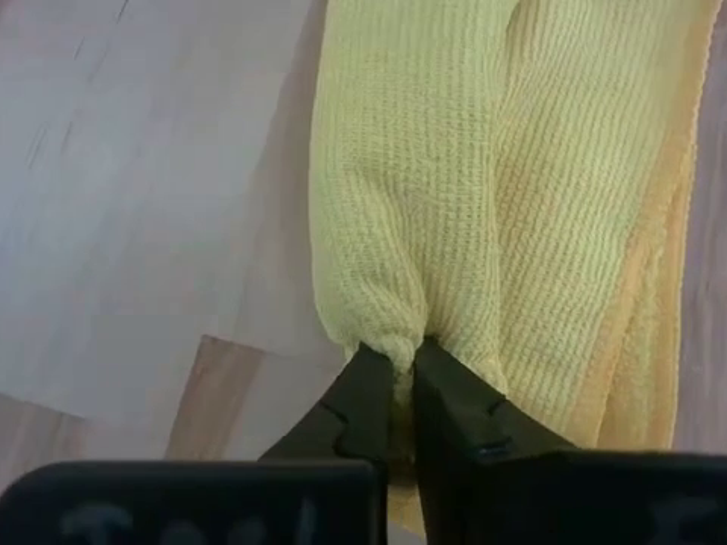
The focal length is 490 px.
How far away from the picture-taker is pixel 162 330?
0.354ft

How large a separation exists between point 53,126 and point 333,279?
7.7 cm

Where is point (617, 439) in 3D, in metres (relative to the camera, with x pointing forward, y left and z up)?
(0.108, -0.054, -0.036)

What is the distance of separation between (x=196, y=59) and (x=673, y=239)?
0.387 ft

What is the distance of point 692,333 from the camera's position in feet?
0.37

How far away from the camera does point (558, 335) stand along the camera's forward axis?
105 mm

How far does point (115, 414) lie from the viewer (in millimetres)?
105

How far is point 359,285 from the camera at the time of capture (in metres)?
0.10

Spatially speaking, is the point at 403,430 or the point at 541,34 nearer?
the point at 403,430

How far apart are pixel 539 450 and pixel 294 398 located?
0.06 m

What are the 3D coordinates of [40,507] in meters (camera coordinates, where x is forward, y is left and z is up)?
(0.035, 0.024, -0.017)

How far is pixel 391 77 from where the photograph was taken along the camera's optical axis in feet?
0.34

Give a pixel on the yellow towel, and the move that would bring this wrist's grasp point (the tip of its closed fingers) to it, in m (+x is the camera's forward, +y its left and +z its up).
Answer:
(521, 211), offset (0.000, -0.029, 0.032)

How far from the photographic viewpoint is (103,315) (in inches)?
4.22

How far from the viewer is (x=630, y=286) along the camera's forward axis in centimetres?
11.0

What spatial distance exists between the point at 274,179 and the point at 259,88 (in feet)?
0.07
